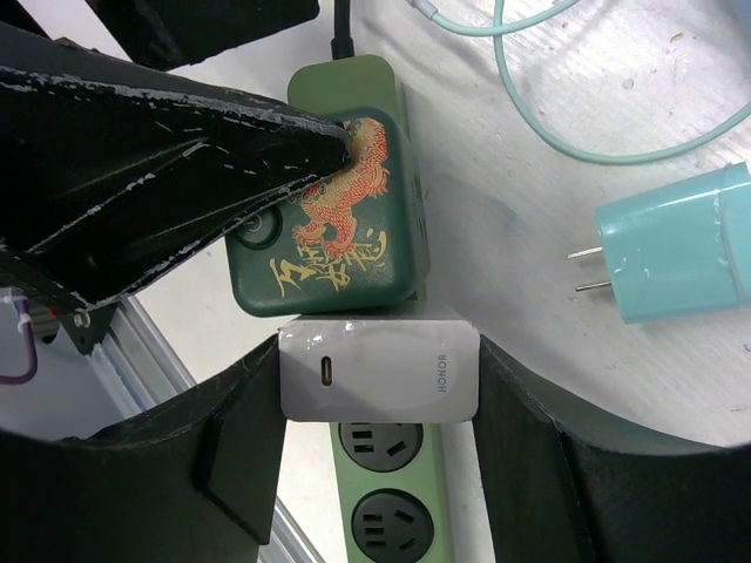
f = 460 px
Along where the gripper points, the separation between its tips and the light green socket strip located at (335,87) is 9.5 cm.
Counting only the direction the gripper points, the plug located at (676,239) is ahead of the jaw tips by 1.7 cm.
Laterally, the light green socket strip located at (335,87) lies away from the gripper tips by 1.8 cm to the left.
The side-to-side move that centers the gripper on the plug located at (676,239) is 8.9 cm to the right.
